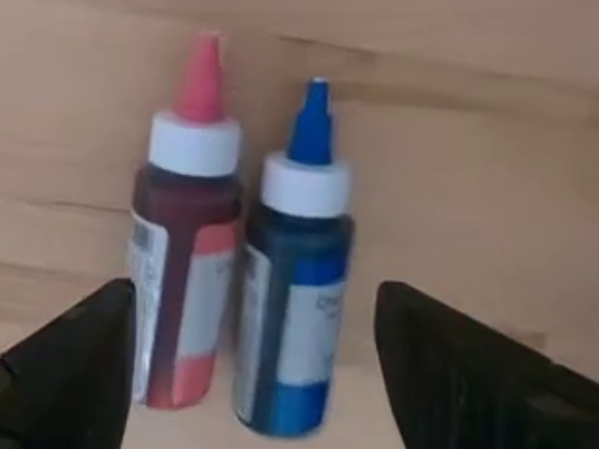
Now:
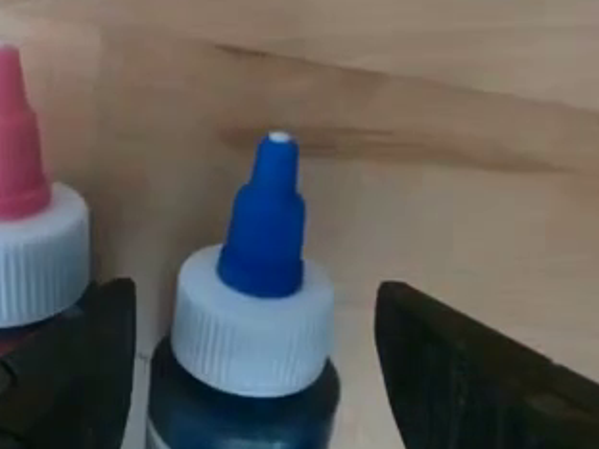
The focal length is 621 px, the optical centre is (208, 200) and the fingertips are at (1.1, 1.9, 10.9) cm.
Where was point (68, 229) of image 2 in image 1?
[230, 131]
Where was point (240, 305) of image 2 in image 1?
[297, 169]
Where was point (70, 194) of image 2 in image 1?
[229, 116]
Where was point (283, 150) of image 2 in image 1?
[321, 88]
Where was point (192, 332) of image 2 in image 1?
[272, 185]
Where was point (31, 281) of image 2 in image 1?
[213, 155]
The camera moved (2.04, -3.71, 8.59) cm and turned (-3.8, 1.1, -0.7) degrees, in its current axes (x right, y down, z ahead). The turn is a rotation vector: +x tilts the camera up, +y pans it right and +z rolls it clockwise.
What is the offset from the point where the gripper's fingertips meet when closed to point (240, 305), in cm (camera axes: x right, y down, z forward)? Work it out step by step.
Match in image 1: (297, 169)
Lens distortion: small
Corrected for the turn = (297, 169) rotated by (3.8, -1.1, 0.7) degrees = (286, 129)
Shift in y = 129 - 305 = -176 px
Pixels from centre = 129 - 200 = -71 px
Depth = (focal length · move down - pixels from centre · move ahead) / shift = (621 · (-3.71) - (-71) · 8.59) / (-176) = (-2303.91 - (-609.89)) / (-176) = -1694.02 / (-176) = 9.6 cm
Right of the camera = (x - centre x) · depth / focal length = (240 - 208) · 9.6 / 621 = 0.5 cm
Down from the camera = (y - centre y) · depth / focal length = (305 - 200) · 9.6 / 621 = 1.6 cm
Offset = (right, down, depth) - fingertips = (0.5, 1.6, 9.6) - (1.1, 1.9, 10.9) = (-0.6, -0.3, -1.3) cm
Between the fingers? yes
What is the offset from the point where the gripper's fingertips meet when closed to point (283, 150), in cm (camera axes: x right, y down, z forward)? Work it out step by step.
Match in image 1: (321, 88)
Lens distortion: small
Corrected for the turn = (321, 88) rotated by (3.8, -1.1, 0.7) degrees = (312, 47)
Shift in y = 47 - 150 = -103 px
Pixels from centre = 47 - 200 = -153 px
Depth = (focal length · move down - pixels from centre · move ahead) / shift = (621 · (-3.71) - (-153) · 8.59) / (-103) = (-2303.91 - (-1314.27)) / (-103) = -989.64 / (-103) = 9.6 cm
Right of the camera = (x - centre x) · depth / focal length = (283 - 208) · 9.6 / 621 = 1.2 cm
Down from the camera = (y - centre y) · depth / focal length = (150 - 200) · 9.6 / 621 = -0.8 cm
Offset = (right, down, depth) - fingertips = (1.2, -0.8, 9.6) - (1.1, 1.9, 10.9) = (0.1, -2.7, -1.3) cm
Between the fingers? no
